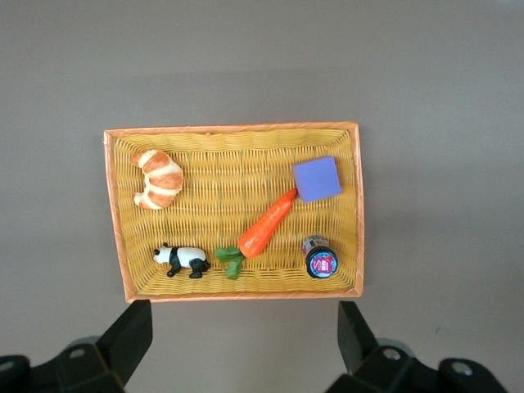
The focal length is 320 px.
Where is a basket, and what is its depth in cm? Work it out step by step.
Position in the image: (235, 167)
Edges: (112, 216), (363, 208)
Apparent span = sqrt((363 - 112)^2 + (216 - 208)^2) = 251 px
True span ≈ 40.0 cm
Distance from the camera = focal length * true span / apparent span = 320 * 40.0 / 251 = 51.0 cm
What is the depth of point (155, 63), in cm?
53.3
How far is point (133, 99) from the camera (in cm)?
54.1
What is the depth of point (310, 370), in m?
0.612
